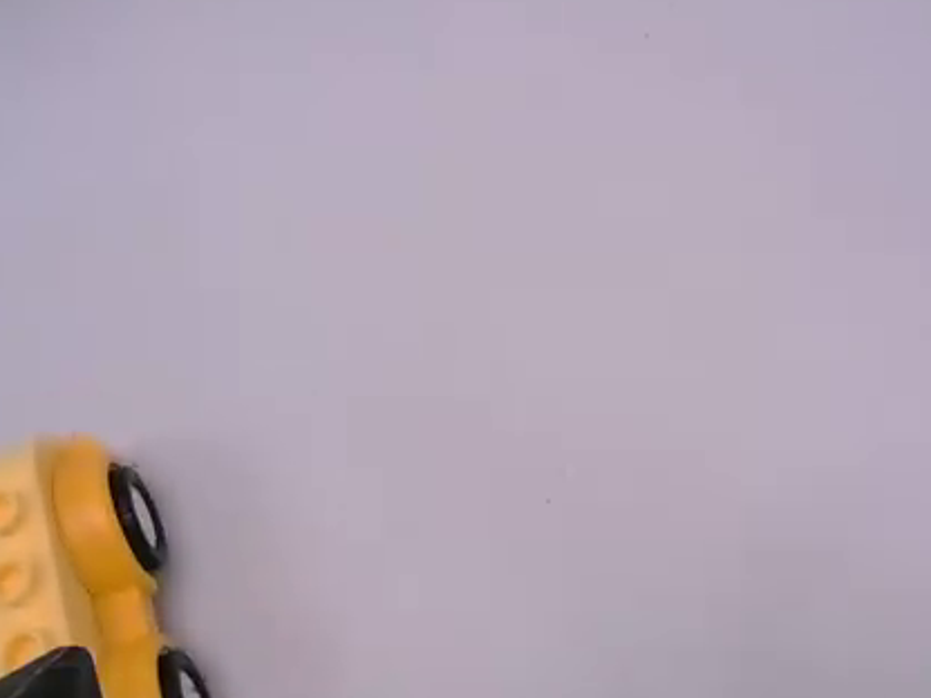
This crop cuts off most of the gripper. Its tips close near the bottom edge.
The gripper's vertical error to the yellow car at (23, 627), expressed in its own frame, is 51 millimetres down.
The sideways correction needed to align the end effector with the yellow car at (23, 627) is 104 millimetres left.
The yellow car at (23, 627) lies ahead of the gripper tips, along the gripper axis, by 66 millimetres.
